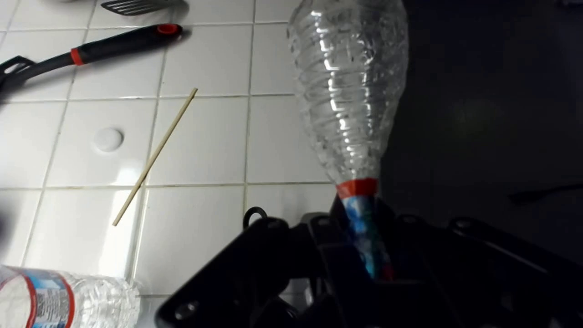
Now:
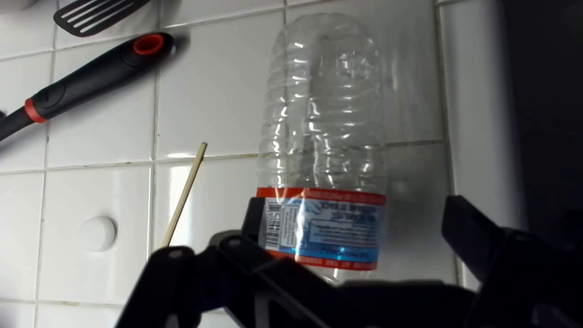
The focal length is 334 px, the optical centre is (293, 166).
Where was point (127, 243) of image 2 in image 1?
[130, 146]
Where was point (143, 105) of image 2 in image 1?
[153, 65]
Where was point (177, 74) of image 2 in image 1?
[181, 50]
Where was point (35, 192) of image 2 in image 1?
[56, 114]
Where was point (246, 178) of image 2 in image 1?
[222, 109]
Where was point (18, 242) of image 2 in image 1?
[33, 148]
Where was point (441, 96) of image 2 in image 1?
hidden
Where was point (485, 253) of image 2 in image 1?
on the gripper
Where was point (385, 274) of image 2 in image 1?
[302, 159]
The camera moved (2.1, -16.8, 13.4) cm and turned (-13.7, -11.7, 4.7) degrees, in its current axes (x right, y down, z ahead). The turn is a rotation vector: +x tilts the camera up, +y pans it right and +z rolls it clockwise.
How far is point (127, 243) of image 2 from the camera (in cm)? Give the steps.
Match in image 1: (130, 146)
Lens distortion: small
Corrected for the turn = (130, 146) rotated by (13.7, 11.7, -4.7) degrees = (199, 78)
Disparity in y = 78 - 243 = -165 px
Pixels from centre = 78 - 166 = -88 px
Depth = (focal length * move down - pixels from centre * move ahead) / disparity = (334 * (-16.8) - (-88) * 13.4) / (-165) = (-5611.2 - (-1179.2)) / (-165) = -4432 / (-165) = 26.9 cm
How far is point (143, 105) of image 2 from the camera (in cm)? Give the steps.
Match in image 1: (153, 65)
Lens distortion: small
Corrected for the turn = (153, 65) rotated by (13.7, 11.7, -4.7) degrees = (207, -10)
Disparity in y = -10 - 105 = -115 px
Pixels from centre = -10 - 166 = -176 px
Depth = (focal length * move down - pixels from centre * move ahead) / disparity = (334 * (-16.8) - (-176) * 13.4) / (-115) = (-5611.2 - (-2358.4)) / (-115) = -3252.8 / (-115) = 28.3 cm
